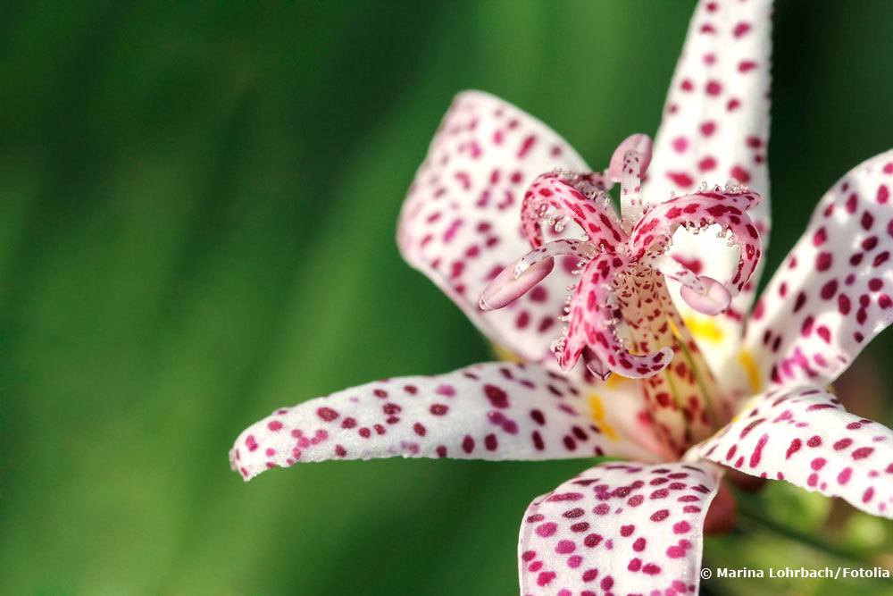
Distance from the stamen @ (529, 272) to the pink flower part @ (437, 420)? No need to be exact.

Best guess: 1 centimeter.

I need to know if the flower stem is closer than 7 centimeters to the camera. (yes/no)

No

Guess how far the flower center is from the lens. No need to be exact.

Close to 11 centimeters.

